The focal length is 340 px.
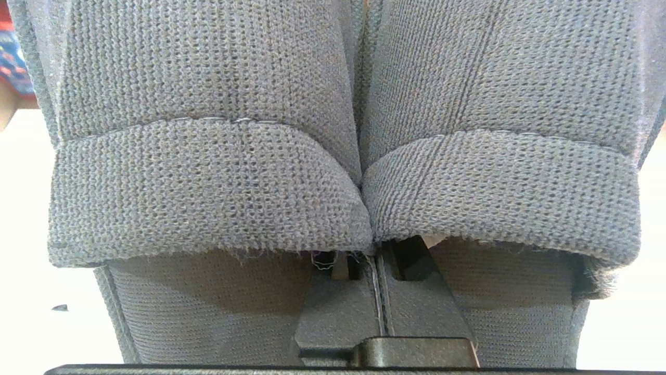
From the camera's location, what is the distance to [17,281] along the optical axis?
2.165 ft

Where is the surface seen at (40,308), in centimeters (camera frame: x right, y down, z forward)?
(-57.2, 23.5, 64.1)

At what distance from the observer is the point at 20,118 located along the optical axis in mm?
739

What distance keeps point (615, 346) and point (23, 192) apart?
4.282ft

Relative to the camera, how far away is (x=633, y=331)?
2.249ft

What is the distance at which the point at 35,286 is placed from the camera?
0.658 meters

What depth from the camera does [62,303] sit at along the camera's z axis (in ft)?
2.127

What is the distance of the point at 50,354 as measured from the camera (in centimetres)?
60.8

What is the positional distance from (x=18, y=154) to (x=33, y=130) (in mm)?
100

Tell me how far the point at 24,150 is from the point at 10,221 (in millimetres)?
166

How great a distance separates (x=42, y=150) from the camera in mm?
769

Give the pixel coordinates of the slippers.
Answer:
(208,192)

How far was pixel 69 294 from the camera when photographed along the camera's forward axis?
65.2cm

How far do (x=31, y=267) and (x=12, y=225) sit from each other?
0.114 m

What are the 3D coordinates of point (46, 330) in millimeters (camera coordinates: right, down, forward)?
(-545, 271, 625)
